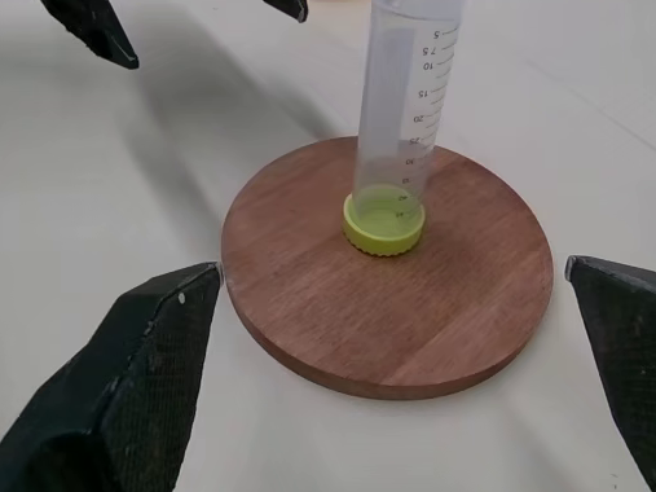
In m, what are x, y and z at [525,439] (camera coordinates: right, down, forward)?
(0.070, 0.068, 0.179)

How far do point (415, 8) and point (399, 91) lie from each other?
29mm

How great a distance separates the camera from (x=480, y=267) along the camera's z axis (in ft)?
0.707

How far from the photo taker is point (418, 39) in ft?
0.542

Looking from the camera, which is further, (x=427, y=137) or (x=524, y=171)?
(x=524, y=171)

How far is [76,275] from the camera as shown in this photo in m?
0.224

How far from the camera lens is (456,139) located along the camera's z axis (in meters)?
0.303

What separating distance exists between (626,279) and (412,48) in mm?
113

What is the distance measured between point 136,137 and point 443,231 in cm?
17.6

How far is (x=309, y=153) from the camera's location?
0.265 metres

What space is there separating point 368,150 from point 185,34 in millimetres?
237

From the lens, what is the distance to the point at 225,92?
323 millimetres

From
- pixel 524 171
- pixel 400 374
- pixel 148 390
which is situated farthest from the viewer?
pixel 524 171

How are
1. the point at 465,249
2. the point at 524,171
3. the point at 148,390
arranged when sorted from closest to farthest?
1. the point at 148,390
2. the point at 465,249
3. the point at 524,171

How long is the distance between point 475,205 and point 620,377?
0.166 m

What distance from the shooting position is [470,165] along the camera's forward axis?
0.261 meters

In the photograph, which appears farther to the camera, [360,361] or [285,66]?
[285,66]

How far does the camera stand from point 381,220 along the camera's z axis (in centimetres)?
21.6

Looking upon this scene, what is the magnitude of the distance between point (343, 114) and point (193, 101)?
0.092 meters

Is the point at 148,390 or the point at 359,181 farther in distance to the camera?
the point at 359,181

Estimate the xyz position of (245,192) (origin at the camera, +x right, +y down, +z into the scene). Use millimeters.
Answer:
(-38, -25, 243)

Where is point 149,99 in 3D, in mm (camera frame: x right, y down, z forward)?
(-108, -90, 313)

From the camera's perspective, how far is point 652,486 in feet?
0.242
